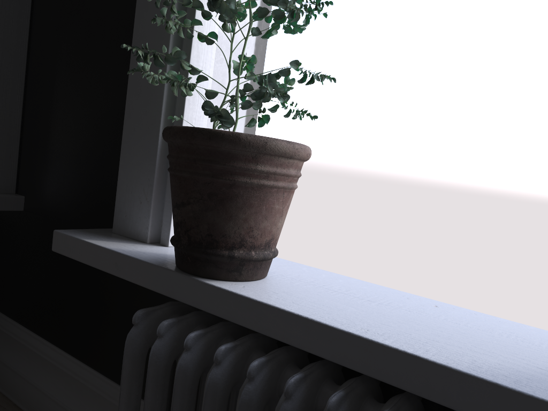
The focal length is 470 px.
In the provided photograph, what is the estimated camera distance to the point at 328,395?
2.95 ft

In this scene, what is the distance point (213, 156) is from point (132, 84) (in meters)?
0.61

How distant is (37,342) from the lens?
6.78 ft

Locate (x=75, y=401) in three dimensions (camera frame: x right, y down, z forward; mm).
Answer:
(-782, 736, 1872)

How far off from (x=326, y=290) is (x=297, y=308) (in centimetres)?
20

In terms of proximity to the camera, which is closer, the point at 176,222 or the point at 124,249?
the point at 176,222

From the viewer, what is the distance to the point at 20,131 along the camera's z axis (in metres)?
2.16

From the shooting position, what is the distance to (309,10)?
100cm

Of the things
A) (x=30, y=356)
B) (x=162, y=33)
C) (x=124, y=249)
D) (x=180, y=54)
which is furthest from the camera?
(x=30, y=356)

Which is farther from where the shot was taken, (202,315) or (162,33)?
(162,33)

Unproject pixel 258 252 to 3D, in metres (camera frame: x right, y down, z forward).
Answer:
(-0.04, 0.09, 1.13)

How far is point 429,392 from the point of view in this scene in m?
0.78

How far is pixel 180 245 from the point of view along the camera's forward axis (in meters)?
1.12

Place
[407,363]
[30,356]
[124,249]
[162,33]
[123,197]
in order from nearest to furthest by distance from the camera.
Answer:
[407,363] → [124,249] → [162,33] → [123,197] → [30,356]

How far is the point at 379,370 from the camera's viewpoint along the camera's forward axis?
2.74 feet

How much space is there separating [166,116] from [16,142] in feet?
3.69

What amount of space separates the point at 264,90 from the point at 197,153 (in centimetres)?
20

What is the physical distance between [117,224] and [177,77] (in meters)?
0.54

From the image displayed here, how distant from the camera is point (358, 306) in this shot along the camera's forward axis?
1056mm

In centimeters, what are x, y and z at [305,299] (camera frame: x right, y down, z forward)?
(7, 19, 105)

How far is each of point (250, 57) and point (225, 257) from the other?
1.75 feet

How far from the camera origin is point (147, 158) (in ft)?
4.73

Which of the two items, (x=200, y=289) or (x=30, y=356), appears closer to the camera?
(x=200, y=289)
